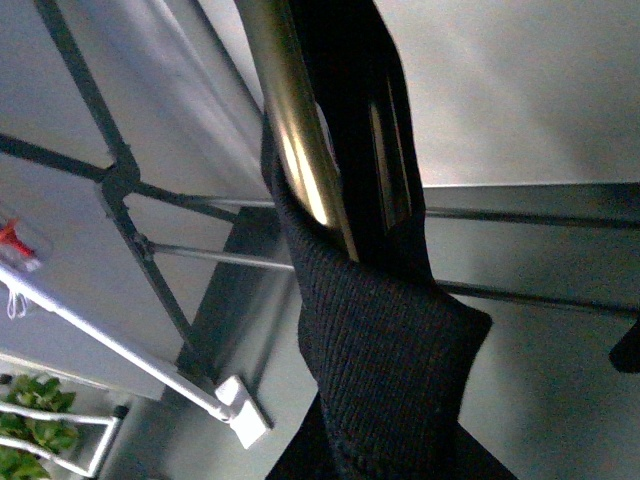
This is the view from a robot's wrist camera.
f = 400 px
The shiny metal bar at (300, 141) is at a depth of eight centimetres.
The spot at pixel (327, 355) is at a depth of seven centimetres.
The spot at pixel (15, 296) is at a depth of eighty-seven centimetres.
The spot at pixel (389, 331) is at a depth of six centimetres.
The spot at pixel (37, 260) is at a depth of eighty-four centimetres.
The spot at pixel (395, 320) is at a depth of six centimetres.
